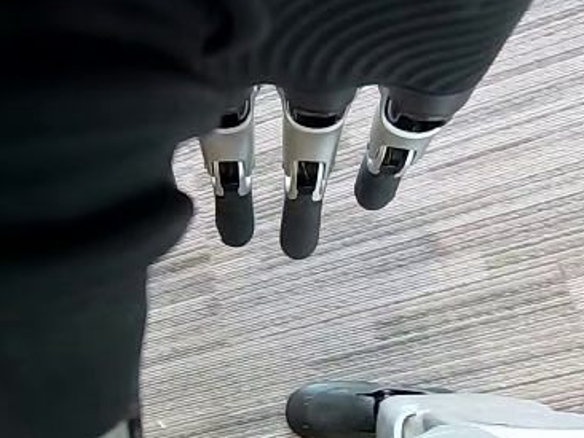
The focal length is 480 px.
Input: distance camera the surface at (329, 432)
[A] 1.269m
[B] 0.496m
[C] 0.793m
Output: [B]
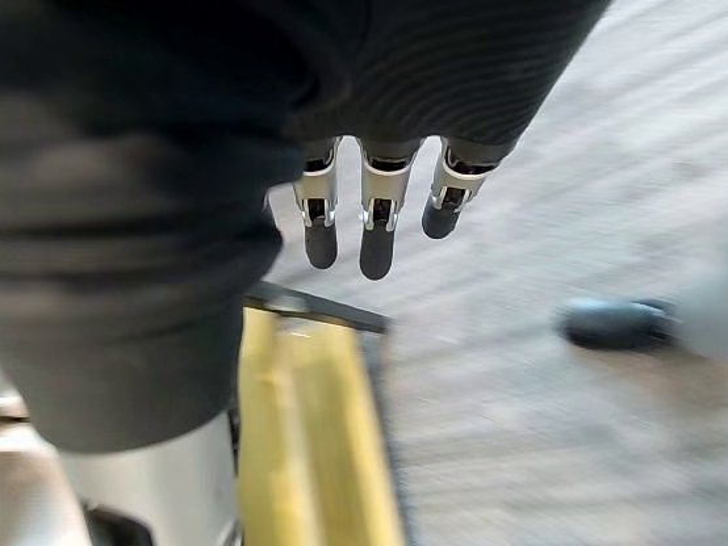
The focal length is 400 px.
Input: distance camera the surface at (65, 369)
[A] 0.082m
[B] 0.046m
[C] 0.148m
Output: [B]
